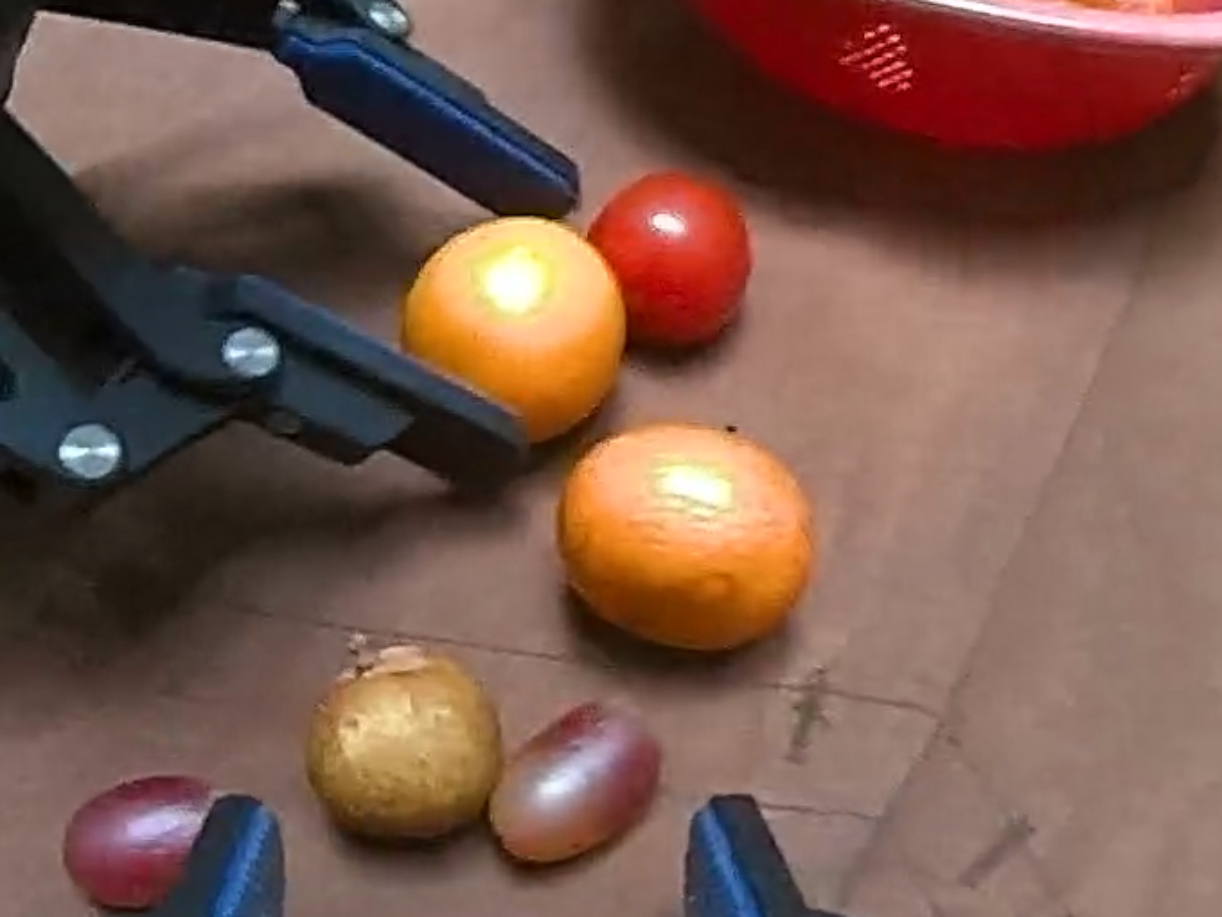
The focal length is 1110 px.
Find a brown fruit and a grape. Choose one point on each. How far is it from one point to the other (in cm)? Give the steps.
Brown fruit: pixel (403, 747), depth ≈ 13.9 cm
Grape: pixel (577, 783), depth ≈ 14.4 cm
Offset across the image ≈ 2.3 cm
Depth offset = 14.4 - 13.9 = 0.5 cm
Straight-line distance = √(offset across the image² + depth offset²) = √(2.3² + 0.5²) = 2.4 cm
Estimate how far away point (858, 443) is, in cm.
18.6
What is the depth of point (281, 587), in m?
0.184
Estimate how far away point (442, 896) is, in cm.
15.2
